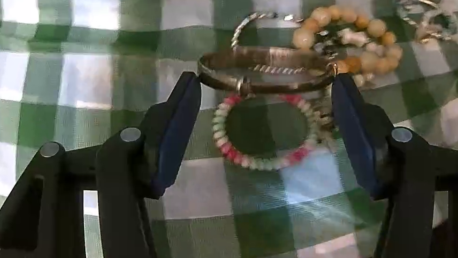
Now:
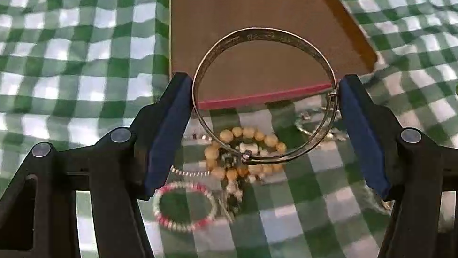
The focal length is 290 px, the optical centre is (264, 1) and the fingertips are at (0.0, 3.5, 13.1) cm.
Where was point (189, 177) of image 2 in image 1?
[272, 75]
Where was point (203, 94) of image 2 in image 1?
out of view
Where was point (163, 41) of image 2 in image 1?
out of view
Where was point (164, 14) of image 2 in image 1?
out of view
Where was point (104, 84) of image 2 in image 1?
out of view
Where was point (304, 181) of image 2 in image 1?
[417, 87]
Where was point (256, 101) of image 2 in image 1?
out of view
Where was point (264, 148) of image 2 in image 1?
[370, 38]
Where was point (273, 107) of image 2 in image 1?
out of view
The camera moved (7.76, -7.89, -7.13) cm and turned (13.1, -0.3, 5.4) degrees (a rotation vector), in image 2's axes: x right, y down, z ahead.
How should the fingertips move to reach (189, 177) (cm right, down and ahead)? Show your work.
Same point in image 1: (272, 75)
Lens distortion: too large to triangulate
Depth ≈ 21.7 cm
Right of the camera ≈ -6.7 cm
Down from the camera ≈ 15.6 cm
From the fingertips = (right, down, depth) − fingertips = (-6.7, 15.6, 21.7) − (0.0, 3.5, 13.1) = (-6.7, 12.1, 8.6) cm
Between the fingers? no
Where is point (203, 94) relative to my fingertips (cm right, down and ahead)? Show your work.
Same point in image 1: out of view, so can't triangulate
Depth ≈ 29.2 cm
Right of the camera ≈ -6.5 cm
Down from the camera ≈ 9.8 cm
From the fingertips = (right, down, depth) − fingertips = (-6.5, 9.8, 29.2) − (0.0, 3.5, 13.1) = (-6.5, 6.3, 16.1) cm
Between the fingers? no
